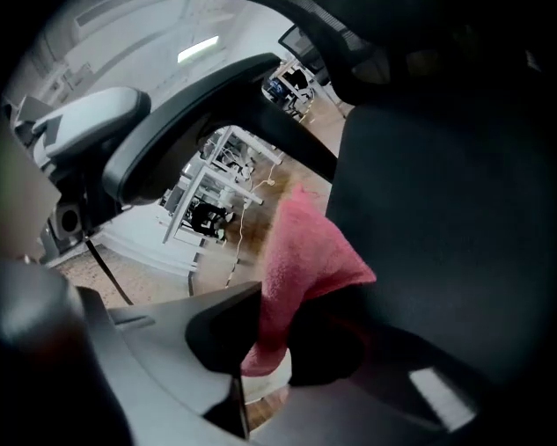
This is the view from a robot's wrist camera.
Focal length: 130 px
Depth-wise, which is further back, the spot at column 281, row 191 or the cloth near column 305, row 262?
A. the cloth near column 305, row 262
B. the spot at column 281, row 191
B.
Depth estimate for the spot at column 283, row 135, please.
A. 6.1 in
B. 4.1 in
A.
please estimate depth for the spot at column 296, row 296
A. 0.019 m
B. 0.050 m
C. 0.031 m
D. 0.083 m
D.
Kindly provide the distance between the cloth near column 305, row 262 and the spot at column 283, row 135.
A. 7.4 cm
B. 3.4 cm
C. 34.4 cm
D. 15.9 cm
D.
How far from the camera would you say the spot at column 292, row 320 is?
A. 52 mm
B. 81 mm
B.
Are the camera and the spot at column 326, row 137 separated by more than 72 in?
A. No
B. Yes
A.
